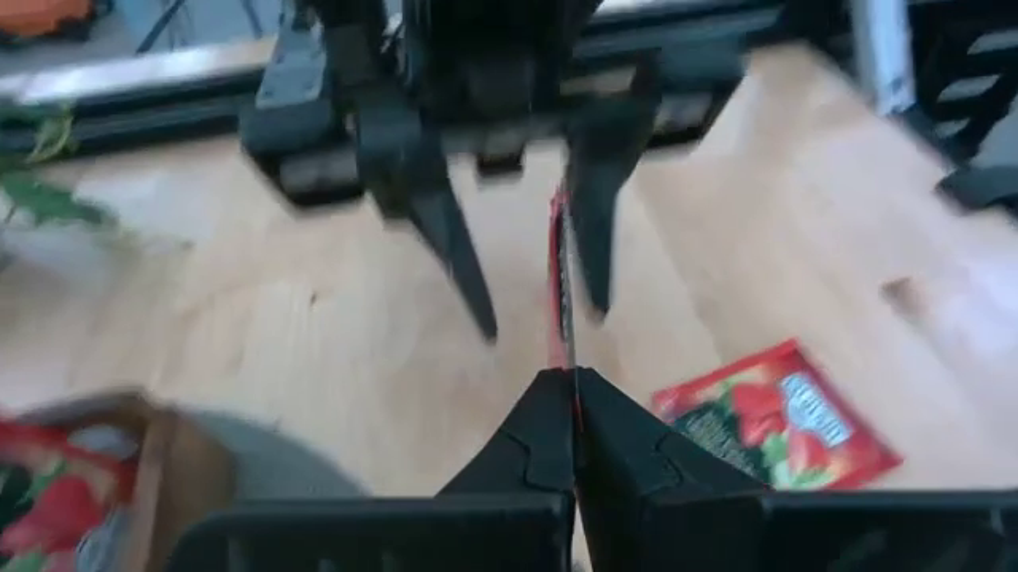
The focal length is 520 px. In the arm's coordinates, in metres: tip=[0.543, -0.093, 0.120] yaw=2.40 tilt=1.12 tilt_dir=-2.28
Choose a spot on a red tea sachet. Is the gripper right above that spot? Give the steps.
Red tea sachet: at (761, 412)
Where the gripper would land: (564, 555)
Offset right in the image ≈ 0.087 m
Offset up in the image ≈ 0.051 m
Image right, in the arm's axes = (cos(yaw), sin(yaw)) = (cos(2.40), sin(2.40)) = (-0.737, 0.675)
Image up, in the arm's axes = (-sin(yaw), cos(yaw)) = (-0.675, -0.737)
Move = offset right * image right + offset up * image up = 0.087 * (-0.737, 0.675) + 0.051 * (-0.675, -0.737) = (-0.099, 0.021) m
Target = tip + move = (0.543, -0.093) + (-0.099, 0.021) = (0.444, -0.072) m
Length of the move = sqrt((-0.099)^2 + 0.021^2) = 0.101 m
Lined up (within 0.02 m)? 0.101 >= 0.02, so no
